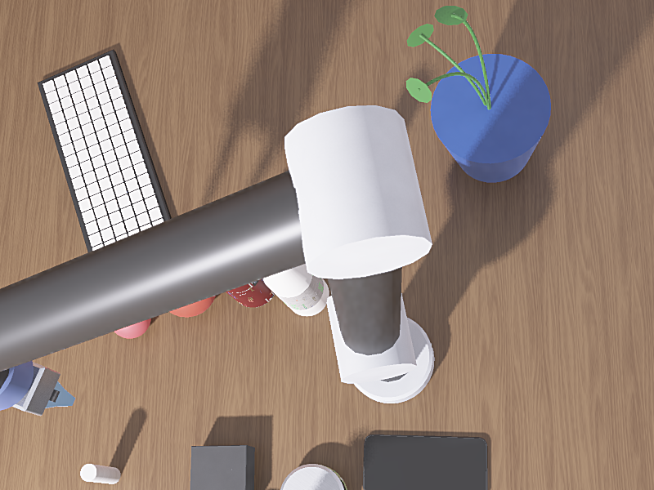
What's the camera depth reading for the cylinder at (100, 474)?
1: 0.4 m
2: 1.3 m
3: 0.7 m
2
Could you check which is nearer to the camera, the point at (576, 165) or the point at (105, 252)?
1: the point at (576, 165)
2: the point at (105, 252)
2
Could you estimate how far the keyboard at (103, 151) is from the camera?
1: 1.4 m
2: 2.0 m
1
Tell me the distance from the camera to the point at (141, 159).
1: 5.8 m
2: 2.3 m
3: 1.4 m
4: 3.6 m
3
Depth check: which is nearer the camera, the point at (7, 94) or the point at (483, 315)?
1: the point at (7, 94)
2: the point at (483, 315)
2
